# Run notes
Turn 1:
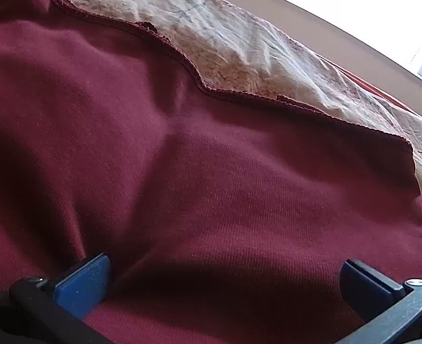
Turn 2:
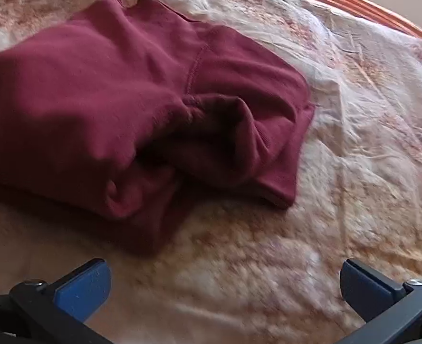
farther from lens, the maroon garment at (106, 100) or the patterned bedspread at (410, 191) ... the patterned bedspread
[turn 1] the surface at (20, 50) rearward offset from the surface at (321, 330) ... 2.1 inches
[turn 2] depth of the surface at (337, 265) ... 8.4 inches
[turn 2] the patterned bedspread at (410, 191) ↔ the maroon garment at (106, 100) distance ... 10.3 inches
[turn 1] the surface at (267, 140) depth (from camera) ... 10.0 inches
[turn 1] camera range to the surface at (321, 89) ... 15.5 inches
